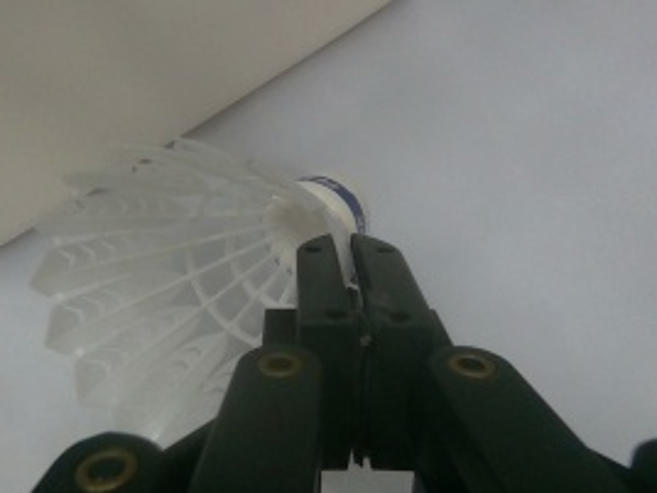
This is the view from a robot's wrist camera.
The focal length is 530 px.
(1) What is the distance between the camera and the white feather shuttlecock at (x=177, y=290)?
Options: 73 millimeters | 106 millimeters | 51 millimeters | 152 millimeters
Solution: 152 millimeters
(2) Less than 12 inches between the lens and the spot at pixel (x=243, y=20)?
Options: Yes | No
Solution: Yes
